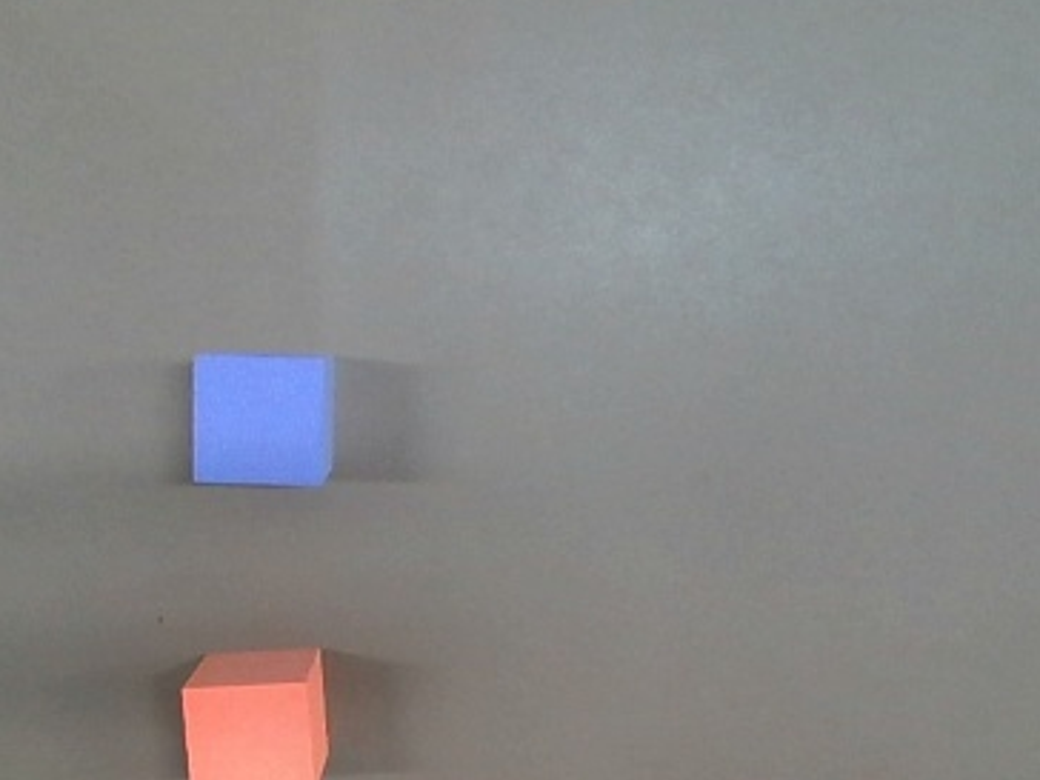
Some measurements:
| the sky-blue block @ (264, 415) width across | 6 cm |
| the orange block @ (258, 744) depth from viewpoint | 54 cm |
